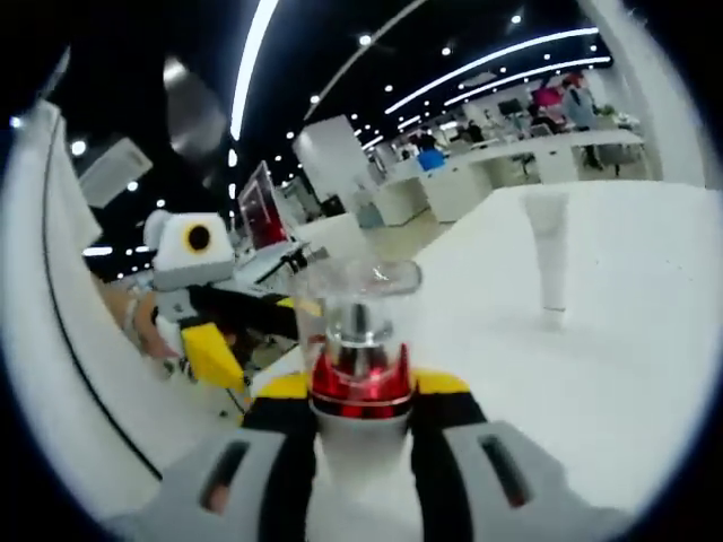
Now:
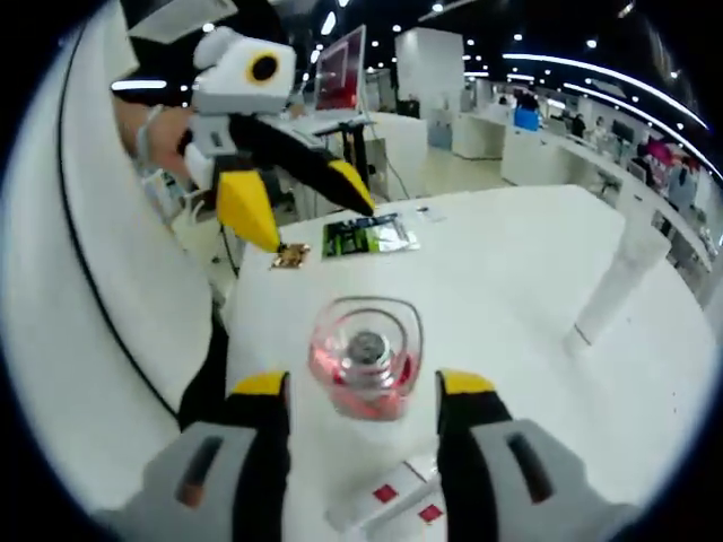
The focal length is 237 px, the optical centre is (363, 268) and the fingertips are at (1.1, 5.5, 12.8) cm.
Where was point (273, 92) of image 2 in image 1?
[214, 257]
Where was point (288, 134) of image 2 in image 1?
[241, 292]
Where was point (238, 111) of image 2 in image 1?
[194, 283]
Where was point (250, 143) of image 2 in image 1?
[212, 309]
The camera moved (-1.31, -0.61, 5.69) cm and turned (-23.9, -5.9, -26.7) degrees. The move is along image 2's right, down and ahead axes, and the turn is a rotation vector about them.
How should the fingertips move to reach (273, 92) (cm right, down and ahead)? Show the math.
In image 1: (214, 257)
Lens distortion: too large to triangulate
Estimated depth ≈ 13.8 cm
Right of the camera ≈ -7.0 cm
Down from the camera ≈ -13.9 cm
Offset = (right, down, depth) - fingertips = (-7.0, -13.9, 13.8) - (1.1, 5.5, 12.8) = (-8.1, -19.4, 1.0) cm
If I closed now, would that point be between the fingertips? no
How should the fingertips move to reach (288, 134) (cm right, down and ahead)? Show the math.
In image 1: (241, 292)
Lens distortion: too large to triangulate
Estimated depth ≈ 15.3 cm
Right of the camera ≈ -5.7 cm
Down from the camera ≈ -10.2 cm
Offset = (right, down, depth) - fingertips = (-5.7, -10.2, 15.3) - (1.1, 5.5, 12.8) = (-6.8, -15.7, 2.5) cm
If I closed now, would that point be between the fingertips? no
